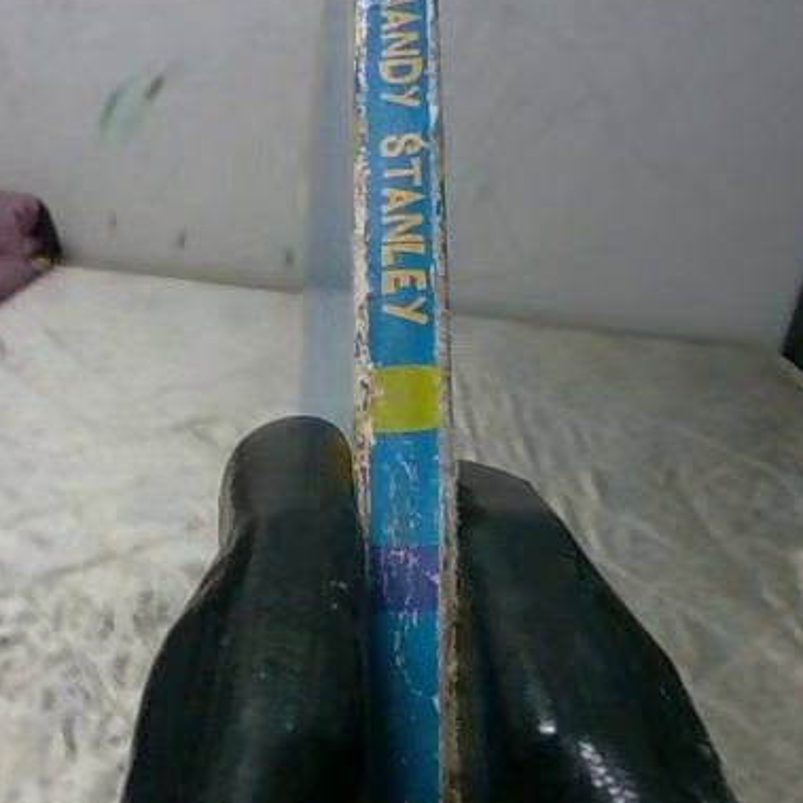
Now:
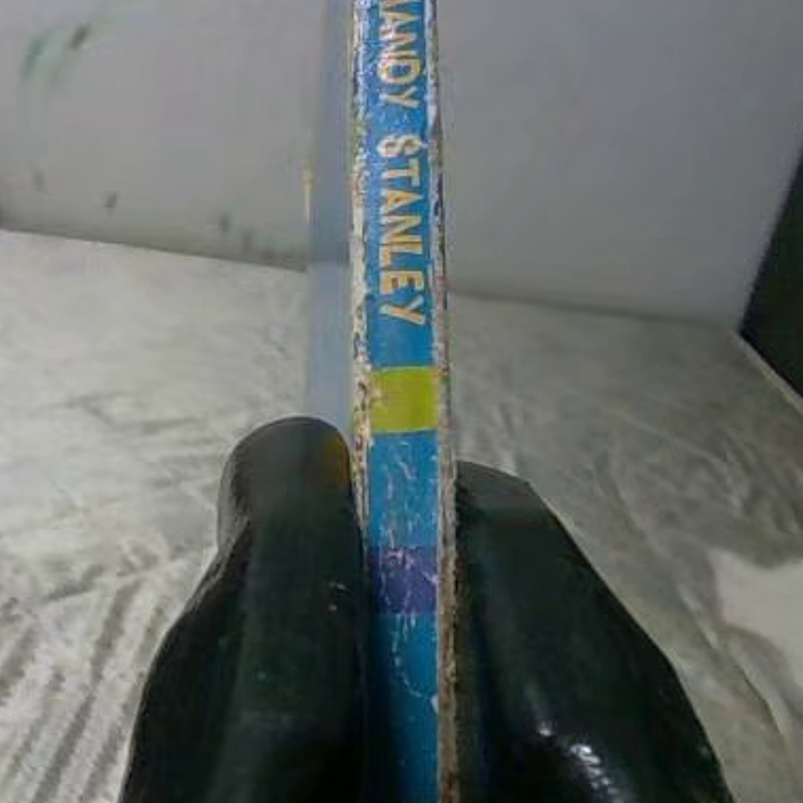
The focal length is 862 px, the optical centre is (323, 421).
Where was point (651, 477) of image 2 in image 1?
[720, 488]
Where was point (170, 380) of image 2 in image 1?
[264, 405]
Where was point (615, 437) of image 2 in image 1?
[681, 452]
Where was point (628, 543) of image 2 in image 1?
[708, 548]
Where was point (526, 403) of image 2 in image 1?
[593, 422]
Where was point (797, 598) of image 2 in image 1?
out of view
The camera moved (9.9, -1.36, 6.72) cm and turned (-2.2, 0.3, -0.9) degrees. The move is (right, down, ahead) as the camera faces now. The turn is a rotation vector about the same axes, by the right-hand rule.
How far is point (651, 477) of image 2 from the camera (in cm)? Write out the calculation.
Same point in image 1: (720, 488)
Lens distortion: small
With the camera's turn undone = (720, 488) rotated by (2.2, -0.3, 0.9) degrees = (713, 461)
Shift in x = 713 - 651 = 62 px
Pixels from centre = 713 - 323 = 390 px
Depth = (focal length × move right - pixels from centre × move ahead) / shift = (862 × 9.9 - 390 × 6.72) / 62 = (8533.8 - 2620.8) / 62 = 5913 / 62 = 95.4 cm
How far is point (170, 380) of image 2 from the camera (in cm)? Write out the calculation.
Same point in image 1: (264, 405)
Lens distortion: small
With the camera's turn undone = (264, 405) rotated by (2.2, -0.3, 0.9) degrees = (260, 371)
Shift in x = 260 - 170 = 90 px
Pixels from centre = 260 - 323 = -63 px
Depth = (focal length × move right - pixels from centre × move ahead) / shift = (862 × 9.9 - (-63) × 6.72) / 90 = (8533.8 - (-423.36)) / 90 = 8957.16 / 90 = 99.5 cm
